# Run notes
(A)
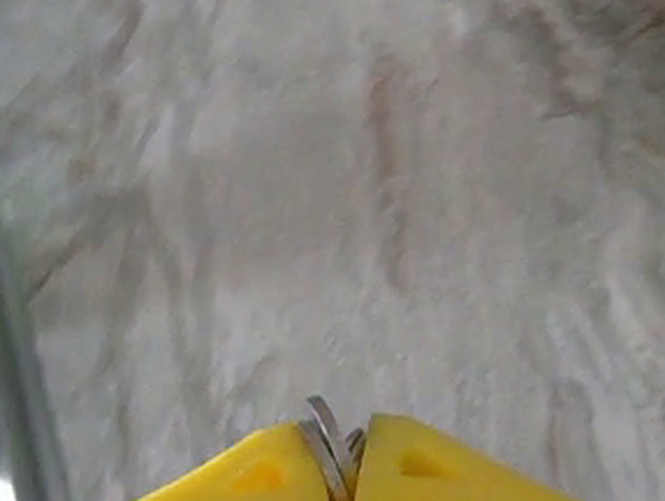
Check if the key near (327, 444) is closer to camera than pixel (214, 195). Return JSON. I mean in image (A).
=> {"estimate": true}
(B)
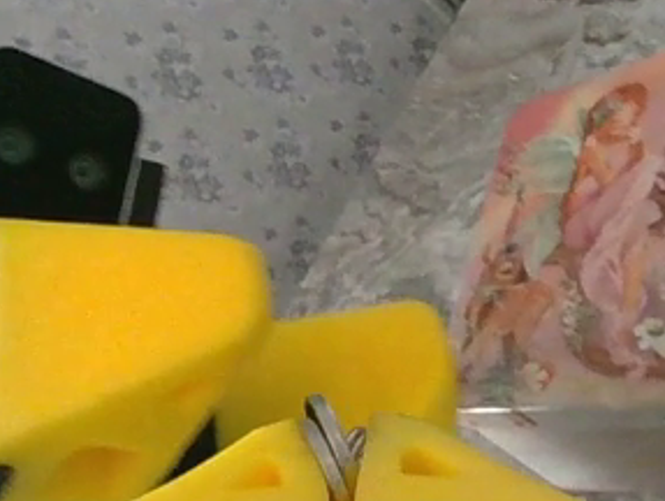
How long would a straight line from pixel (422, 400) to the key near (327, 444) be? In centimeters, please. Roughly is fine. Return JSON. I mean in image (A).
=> {"estimate_cm": 25}
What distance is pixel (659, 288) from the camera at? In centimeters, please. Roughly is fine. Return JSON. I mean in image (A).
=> {"estimate_cm": 31}
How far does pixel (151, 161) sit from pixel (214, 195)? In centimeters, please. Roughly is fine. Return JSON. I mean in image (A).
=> {"estimate_cm": 5}
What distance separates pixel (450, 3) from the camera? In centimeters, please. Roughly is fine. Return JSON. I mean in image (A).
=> {"estimate_cm": 40}
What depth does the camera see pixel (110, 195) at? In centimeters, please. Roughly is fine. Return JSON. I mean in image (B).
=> {"estimate_cm": 21}
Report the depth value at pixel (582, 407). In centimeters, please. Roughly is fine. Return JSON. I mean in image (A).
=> {"estimate_cm": 31}
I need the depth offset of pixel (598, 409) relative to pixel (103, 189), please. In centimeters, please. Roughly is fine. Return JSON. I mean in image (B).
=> {"estimate_cm": 13}
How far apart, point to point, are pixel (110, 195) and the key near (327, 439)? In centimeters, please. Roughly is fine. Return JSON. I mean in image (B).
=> {"estimate_cm": 13}
